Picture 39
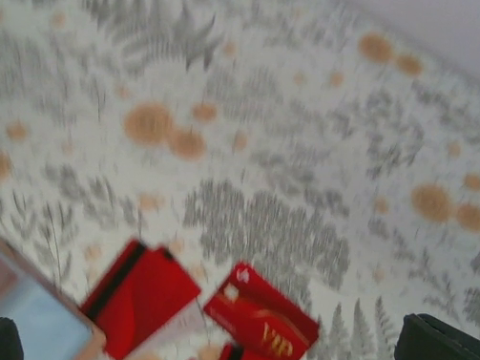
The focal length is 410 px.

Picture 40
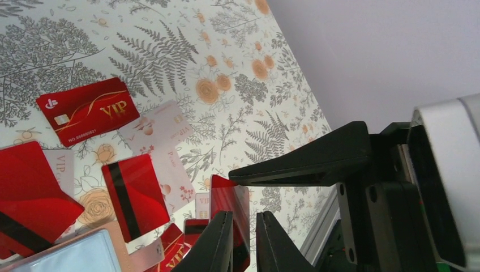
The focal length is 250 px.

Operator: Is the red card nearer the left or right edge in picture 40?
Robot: left
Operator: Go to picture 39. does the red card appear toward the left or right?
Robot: left
